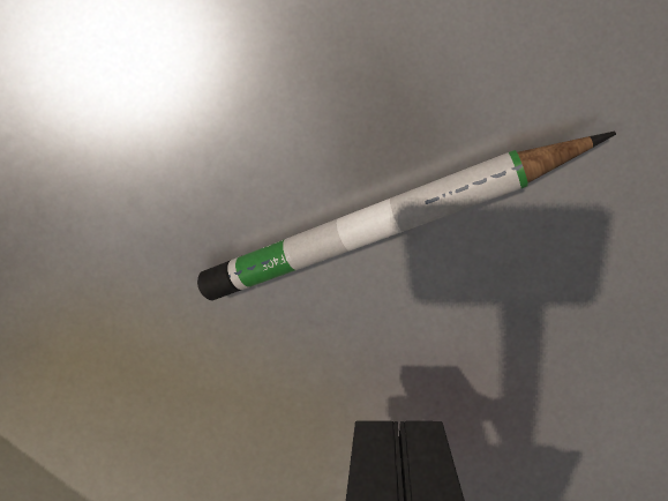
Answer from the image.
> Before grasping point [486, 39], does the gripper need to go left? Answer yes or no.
no
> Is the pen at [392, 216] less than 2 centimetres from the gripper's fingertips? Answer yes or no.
no
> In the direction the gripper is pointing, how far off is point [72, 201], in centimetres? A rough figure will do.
approximately 5 centimetres
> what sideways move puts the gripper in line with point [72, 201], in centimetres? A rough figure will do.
left: 10 centimetres
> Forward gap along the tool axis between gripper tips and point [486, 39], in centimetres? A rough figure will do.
approximately 5 centimetres
